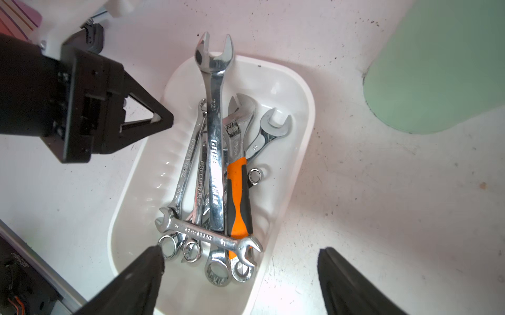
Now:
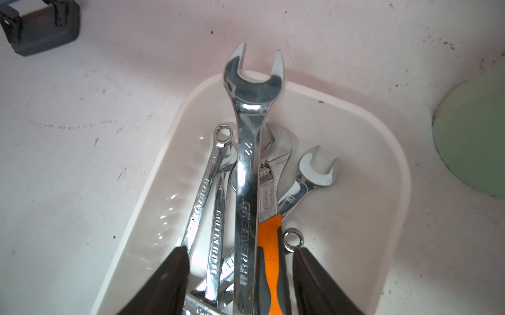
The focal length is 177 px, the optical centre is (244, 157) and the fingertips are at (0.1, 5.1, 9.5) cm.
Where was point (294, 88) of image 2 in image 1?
[241, 59]
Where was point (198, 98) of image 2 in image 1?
[181, 75]
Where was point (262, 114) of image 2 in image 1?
[221, 78]
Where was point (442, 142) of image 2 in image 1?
[369, 96]
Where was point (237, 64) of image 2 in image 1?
[203, 47]
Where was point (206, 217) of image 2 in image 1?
[193, 166]
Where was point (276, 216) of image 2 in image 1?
[242, 158]
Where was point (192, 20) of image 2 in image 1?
[183, 27]
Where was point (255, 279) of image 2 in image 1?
[225, 201]
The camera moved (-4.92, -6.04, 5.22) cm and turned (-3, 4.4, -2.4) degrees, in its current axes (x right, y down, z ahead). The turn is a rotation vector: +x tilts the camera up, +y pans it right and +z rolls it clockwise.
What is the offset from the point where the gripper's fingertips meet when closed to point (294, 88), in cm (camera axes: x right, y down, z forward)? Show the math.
Match in image 1: (241, 59)
Lens distortion: small
Corrected for the turn = (241, 59) rotated by (3, -4.4, 2.4) degrees = (232, 46)
Parallax in x = 232 - 294 = -62 px
Pixels from centre = 232 - 244 = -12 px
Depth = (focal length × move right - pixels from centre × move ahead) / parallax = (177 × (-4.92) - (-12) × 5.22) / (-62) = (-870.84 - (-62.64)) / (-62) = -808.2 / (-62) = 13.0 cm
Right of the camera ≈ 3.7 cm
Down from the camera ≈ -4.8 cm
Offset = (right, down, depth) - fingertips = (3.7, -4.8, 13.0) - (0.1, 5.1, 9.5) = (3.6, -9.9, 3.5) cm
Between the fingers? no
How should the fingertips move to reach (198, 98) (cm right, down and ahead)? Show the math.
Match in image 1: (181, 75)
Lens distortion: small, but non-square pixels can throw off triangulation
Estimated depth ≈ 15.2 cm
Right of the camera ≈ -3.9 cm
Down from the camera ≈ -4.8 cm
Offset = (right, down, depth) - fingertips = (-3.9, -4.8, 15.2) - (0.1, 5.1, 9.5) = (-4.0, -9.9, 5.7) cm
Between the fingers? no
